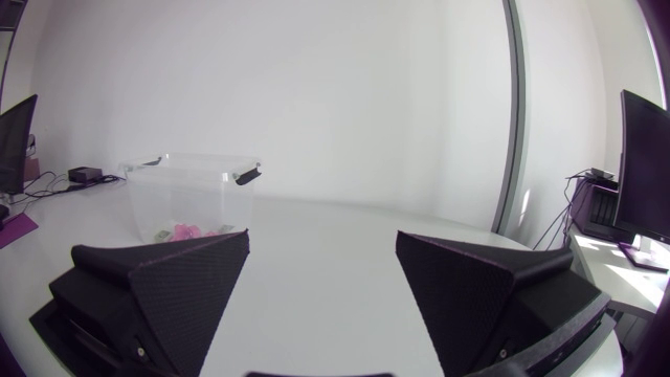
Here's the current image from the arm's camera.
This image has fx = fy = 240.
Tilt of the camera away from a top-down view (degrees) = 75
